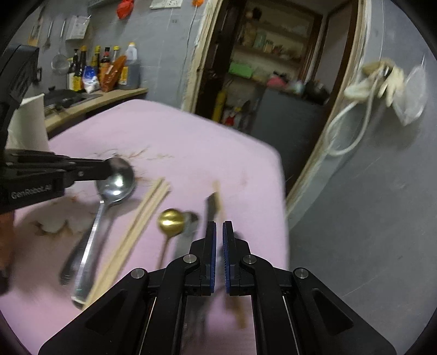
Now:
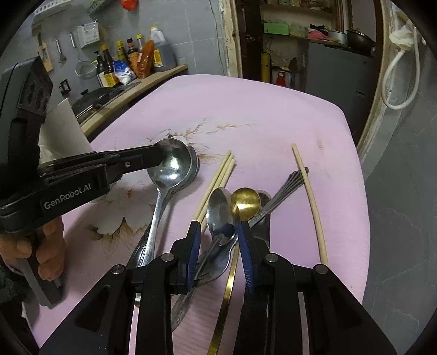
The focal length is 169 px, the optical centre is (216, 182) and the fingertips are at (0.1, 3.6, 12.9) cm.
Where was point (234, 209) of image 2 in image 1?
[162, 224]
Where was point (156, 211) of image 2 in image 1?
[98, 220]
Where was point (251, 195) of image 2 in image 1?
[178, 215]
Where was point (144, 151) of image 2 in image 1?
[96, 164]
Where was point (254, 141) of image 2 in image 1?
[186, 172]
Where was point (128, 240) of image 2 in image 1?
[67, 241]
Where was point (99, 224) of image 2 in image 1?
[44, 222]
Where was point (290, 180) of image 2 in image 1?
[210, 207]
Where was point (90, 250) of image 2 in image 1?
[33, 244]
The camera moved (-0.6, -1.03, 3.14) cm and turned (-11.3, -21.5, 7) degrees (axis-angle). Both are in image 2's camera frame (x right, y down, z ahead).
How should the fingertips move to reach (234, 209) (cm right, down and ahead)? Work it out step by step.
In image 1: (162, 224)
Lens distortion: too large to triangulate
Depth by eye ~ 13.0 cm
Right of the camera = (x - centre x) * depth / focal length = (234 - 216) * 13.0 / 169 = 1.4 cm
Down from the camera = (y - centre y) * depth / focal length = (209 - 182) * 13.0 / 169 = 2.1 cm
Offset = (right, down, depth) - fingertips = (1.4, 2.1, 13.0) - (0.1, 3.6, 12.9) = (1.3, -1.5, 0.1) cm
Is that point where the fingertips would close? maybe
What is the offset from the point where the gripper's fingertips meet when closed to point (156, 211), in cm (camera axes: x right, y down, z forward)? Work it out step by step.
In image 1: (98, 220)
Lens distortion: too large to triangulate
Depth by eye ~ 15.0 cm
Right of the camera ~ -5.7 cm
Down from the camera ~ 2.7 cm
Offset = (right, down, depth) - fingertips = (-5.7, 2.7, 15.0) - (0.1, 3.6, 12.9) = (-5.8, -0.9, 2.1) cm
Is that point where the fingertips would close? no
